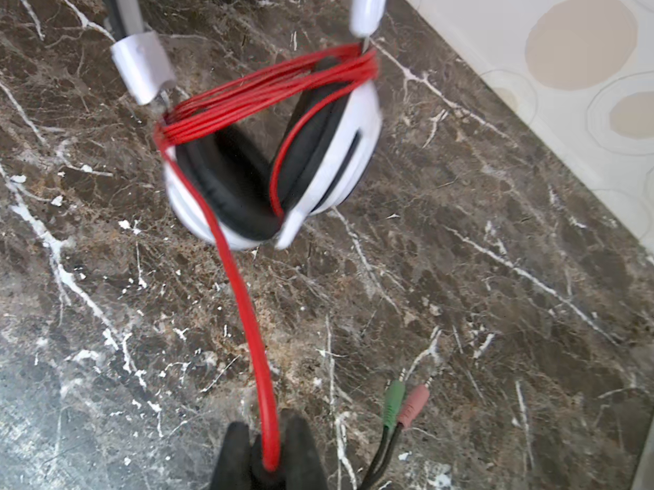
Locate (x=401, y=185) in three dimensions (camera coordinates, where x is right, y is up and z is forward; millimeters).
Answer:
(86, 68, 449)

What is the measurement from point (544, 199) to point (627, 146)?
0.353ft

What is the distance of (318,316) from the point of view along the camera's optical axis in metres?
0.371

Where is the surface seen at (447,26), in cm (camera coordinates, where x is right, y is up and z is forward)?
(16.5, 29.1, 53.0)

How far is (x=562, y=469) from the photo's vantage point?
448mm

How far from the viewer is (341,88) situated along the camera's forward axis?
0.205 m

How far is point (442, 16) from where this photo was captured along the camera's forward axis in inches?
20.71

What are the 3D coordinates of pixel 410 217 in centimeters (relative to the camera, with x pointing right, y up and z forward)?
(9.5, 3.1, 44.4)

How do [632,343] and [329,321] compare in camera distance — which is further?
[632,343]

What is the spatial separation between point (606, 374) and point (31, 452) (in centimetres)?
63.2

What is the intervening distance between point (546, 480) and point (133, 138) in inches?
22.19

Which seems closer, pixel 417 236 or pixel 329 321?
pixel 329 321

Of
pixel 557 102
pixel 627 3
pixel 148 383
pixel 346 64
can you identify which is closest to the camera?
pixel 346 64

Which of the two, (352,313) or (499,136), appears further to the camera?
(499,136)

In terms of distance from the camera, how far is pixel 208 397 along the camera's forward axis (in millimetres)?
311

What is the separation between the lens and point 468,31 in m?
0.522

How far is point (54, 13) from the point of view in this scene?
1.061 ft

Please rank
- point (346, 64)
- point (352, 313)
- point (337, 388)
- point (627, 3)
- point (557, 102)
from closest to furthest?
point (346, 64), point (337, 388), point (352, 313), point (627, 3), point (557, 102)

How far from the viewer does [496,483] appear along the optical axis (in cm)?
41.1

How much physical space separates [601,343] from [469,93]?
350 millimetres

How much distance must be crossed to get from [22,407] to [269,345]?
0.213 m

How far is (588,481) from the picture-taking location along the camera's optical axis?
18.05 inches

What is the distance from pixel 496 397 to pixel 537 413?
56 millimetres
